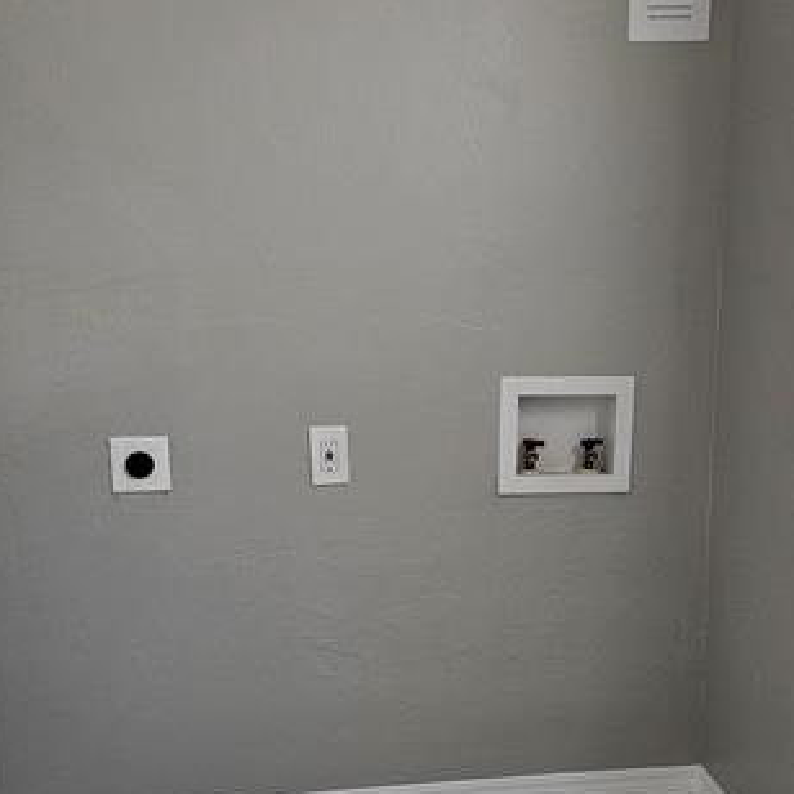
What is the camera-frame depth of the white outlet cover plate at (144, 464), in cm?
238.7
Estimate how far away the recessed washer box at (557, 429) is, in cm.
258.0
